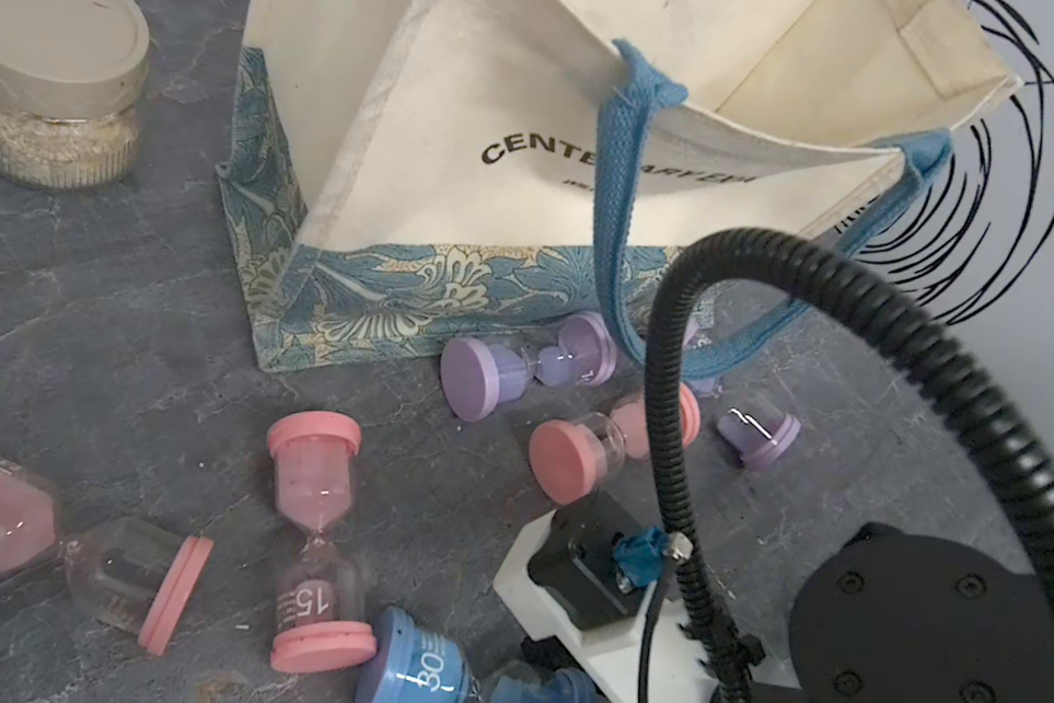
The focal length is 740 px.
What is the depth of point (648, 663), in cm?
22.5
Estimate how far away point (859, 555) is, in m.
0.20
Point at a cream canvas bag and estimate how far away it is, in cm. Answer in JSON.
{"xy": [513, 101], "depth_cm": 29.0}
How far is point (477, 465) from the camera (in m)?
0.40
